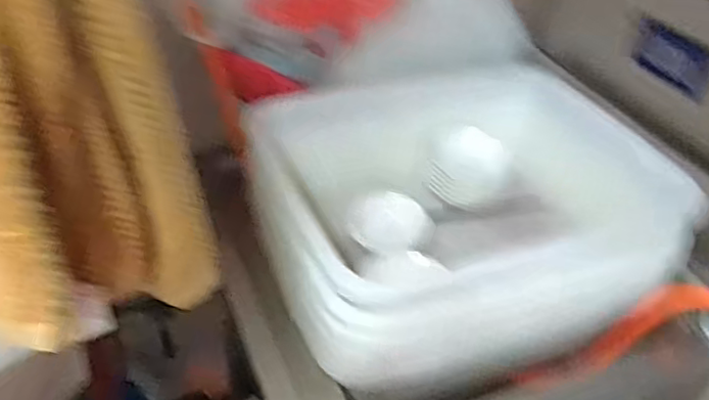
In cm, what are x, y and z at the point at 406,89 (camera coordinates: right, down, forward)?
(8.5, -18.2, 106.0)

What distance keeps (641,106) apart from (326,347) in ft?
2.44

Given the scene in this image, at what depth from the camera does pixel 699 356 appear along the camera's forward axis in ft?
2.80

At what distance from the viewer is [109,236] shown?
1.559 feet

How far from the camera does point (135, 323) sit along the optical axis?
1304 millimetres

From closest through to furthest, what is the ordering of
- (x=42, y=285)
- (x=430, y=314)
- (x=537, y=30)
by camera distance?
(x=42, y=285), (x=430, y=314), (x=537, y=30)

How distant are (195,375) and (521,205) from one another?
2.941 ft

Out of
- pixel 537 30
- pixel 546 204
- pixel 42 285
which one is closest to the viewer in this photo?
pixel 42 285

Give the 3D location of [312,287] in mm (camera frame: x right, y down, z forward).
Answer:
(-52, 107, 782)

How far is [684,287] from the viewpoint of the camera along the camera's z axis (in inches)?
34.87

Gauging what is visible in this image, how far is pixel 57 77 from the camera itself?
15.38 inches

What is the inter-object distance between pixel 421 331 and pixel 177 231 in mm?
356

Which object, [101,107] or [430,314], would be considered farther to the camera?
[430,314]

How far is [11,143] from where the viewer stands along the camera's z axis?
359 mm

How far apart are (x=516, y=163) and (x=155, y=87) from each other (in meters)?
0.70

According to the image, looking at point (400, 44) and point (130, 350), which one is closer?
point (400, 44)

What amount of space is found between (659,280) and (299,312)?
49.5 centimetres

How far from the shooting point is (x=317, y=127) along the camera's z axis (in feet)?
3.33

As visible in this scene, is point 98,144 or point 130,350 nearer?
point 98,144

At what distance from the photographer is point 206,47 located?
0.88m

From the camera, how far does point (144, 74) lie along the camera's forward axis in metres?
0.46

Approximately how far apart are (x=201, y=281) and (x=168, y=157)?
0.12m

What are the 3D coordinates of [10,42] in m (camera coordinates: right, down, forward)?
(-0.190, -0.087, 0.350)
